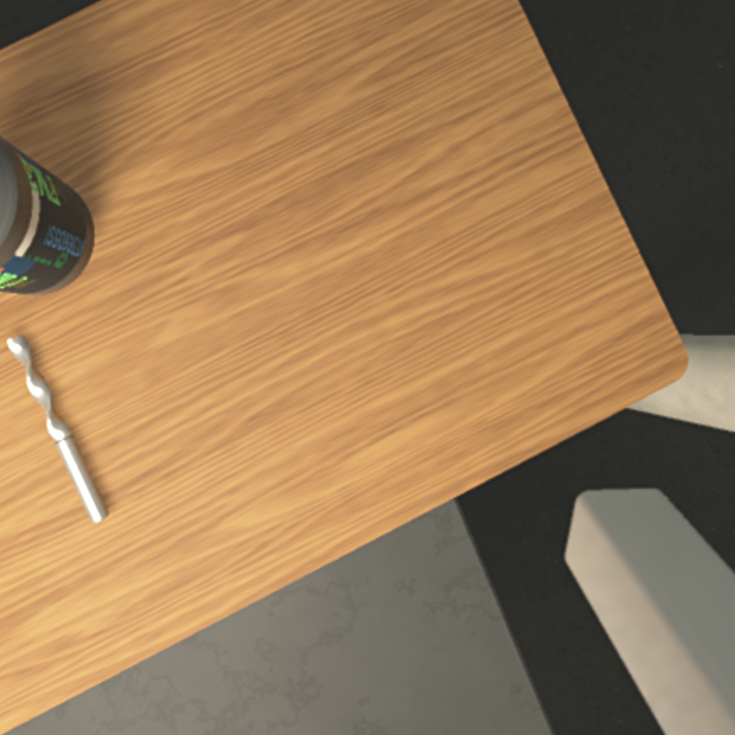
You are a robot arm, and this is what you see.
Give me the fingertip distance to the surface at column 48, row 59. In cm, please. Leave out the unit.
28.3

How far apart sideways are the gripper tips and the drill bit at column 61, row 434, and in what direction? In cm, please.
left 10.3

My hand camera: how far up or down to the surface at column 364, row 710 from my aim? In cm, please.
down 23.1

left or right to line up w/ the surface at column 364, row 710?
right

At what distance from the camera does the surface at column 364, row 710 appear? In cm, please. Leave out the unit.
31.2

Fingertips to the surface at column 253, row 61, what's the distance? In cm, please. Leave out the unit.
26.4

